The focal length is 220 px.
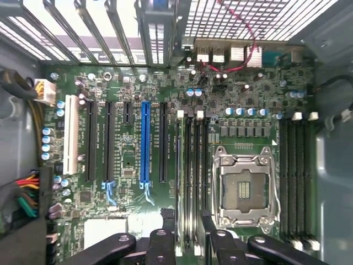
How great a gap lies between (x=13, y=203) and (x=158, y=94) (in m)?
0.181

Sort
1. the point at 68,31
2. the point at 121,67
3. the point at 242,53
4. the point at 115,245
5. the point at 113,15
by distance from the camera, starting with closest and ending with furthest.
the point at 115,245 < the point at 113,15 < the point at 68,31 < the point at 242,53 < the point at 121,67

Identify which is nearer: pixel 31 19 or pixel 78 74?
pixel 31 19

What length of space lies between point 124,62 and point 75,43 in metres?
0.058

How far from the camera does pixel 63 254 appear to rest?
24.3 cm

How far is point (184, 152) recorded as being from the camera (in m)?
0.255

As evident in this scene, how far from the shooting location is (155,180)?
253 mm

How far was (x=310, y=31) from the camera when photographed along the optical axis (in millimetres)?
206

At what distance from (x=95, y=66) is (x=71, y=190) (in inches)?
5.77

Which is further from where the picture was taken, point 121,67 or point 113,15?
point 121,67

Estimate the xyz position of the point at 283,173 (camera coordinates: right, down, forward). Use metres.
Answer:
(0.130, 0.047, 0.261)

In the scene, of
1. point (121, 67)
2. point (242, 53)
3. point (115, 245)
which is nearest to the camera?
point (115, 245)

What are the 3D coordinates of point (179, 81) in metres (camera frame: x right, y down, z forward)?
(0.003, -0.063, 0.260)

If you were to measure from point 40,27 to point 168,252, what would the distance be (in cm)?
19.0

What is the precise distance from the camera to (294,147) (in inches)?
10.33

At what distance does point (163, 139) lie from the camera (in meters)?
0.254

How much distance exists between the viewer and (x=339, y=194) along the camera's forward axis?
0.769 feet

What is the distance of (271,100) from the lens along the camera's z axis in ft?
0.874

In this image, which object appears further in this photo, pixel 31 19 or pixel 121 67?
pixel 121 67

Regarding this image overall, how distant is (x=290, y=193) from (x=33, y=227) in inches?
10.91

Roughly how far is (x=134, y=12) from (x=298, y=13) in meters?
0.137

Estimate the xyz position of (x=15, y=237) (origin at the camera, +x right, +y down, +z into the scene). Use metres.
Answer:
(-0.132, 0.084, 0.176)

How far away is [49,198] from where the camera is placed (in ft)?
0.777
